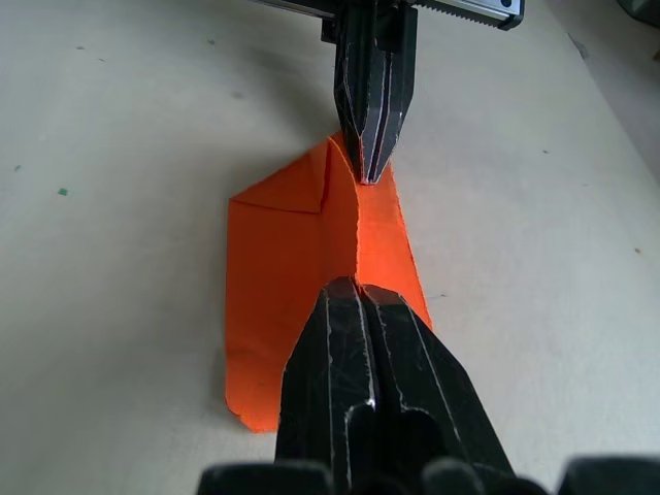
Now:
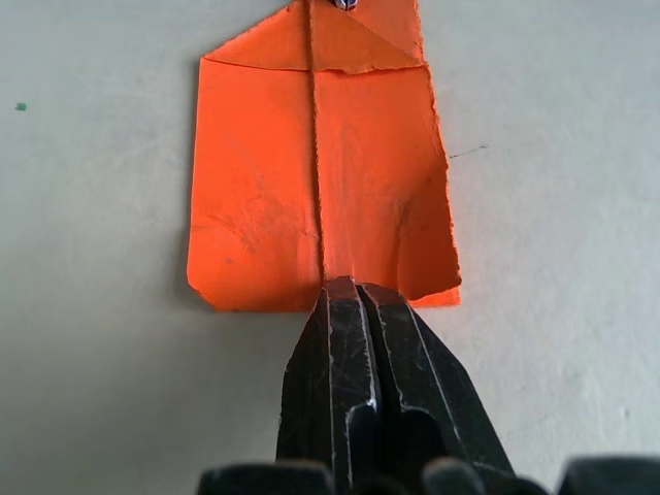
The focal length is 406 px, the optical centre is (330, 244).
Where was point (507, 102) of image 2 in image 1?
[456, 266]
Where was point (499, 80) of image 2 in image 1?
[450, 248]
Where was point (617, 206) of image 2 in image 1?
[532, 362]
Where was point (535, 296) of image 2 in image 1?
hidden
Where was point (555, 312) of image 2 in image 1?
hidden
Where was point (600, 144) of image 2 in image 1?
[519, 311]
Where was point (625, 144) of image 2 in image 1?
[535, 314]
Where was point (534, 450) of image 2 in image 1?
out of view
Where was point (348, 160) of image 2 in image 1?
hidden
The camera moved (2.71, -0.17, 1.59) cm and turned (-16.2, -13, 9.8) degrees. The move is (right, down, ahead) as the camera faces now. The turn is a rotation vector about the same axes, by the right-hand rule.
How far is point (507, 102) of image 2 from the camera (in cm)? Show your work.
Match in image 1: (456, 266)
Lens distortion: small
Corrected for the turn = (456, 266) rotated by (16.2, 13, -9.8) degrees = (565, 111)
Disparity in x = 565 - 507 = 58 px
Pixels from centre = 565 - 330 = 235 px
Depth = (focal length × move right - pixels from centre × move ahead) / disparity = (406 × 2.71 - 235 × 1.59) / 58 = (1100.26 - 373.65) / 58 = 726.61 / 58 = 12.5 cm
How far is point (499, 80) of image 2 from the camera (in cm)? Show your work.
Match in image 1: (450, 248)
Lens distortion: small
Corrected for the turn = (450, 248) rotated by (16.2, 13, -9.8) degrees = (556, 92)
Disparity in x = 556 - 499 = 57 px
Pixels from centre = 556 - 330 = 226 px
Depth = (focal length × move right - pixels from centre × move ahead) / disparity = (406 × 2.71 - 226 × 1.59) / 57 = (1100.26 - 359.34) / 57 = 740.92 / 57 = 13.0 cm
